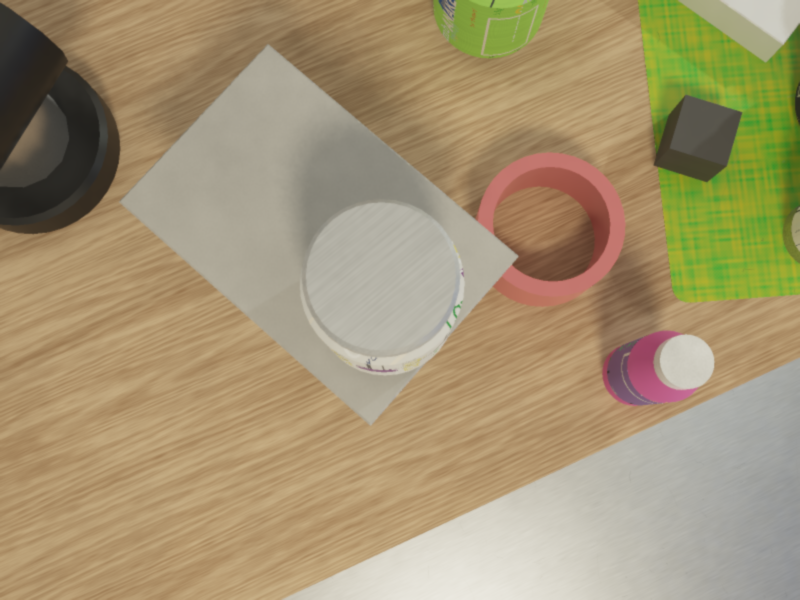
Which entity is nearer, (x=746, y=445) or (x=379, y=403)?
(x=379, y=403)

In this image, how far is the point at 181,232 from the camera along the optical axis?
1.559ft

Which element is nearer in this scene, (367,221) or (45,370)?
(367,221)

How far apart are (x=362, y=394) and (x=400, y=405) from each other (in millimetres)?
151

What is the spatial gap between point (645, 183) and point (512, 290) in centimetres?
13.2

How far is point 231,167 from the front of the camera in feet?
1.575

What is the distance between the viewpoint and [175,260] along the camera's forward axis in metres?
0.626

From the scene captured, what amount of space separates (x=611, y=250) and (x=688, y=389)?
0.353 feet

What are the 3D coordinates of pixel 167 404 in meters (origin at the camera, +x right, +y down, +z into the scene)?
(-0.159, 0.071, 0.611)

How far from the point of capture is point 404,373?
46.4 cm

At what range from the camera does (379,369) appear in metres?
0.415

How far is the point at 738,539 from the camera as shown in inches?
52.35

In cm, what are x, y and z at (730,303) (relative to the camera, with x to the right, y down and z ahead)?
(22.9, 0.2, 61.9)

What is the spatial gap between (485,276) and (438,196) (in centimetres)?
5.0

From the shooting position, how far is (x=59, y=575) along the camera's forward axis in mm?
595

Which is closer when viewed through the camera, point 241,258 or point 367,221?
point 367,221

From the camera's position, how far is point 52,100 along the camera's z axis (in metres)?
0.597
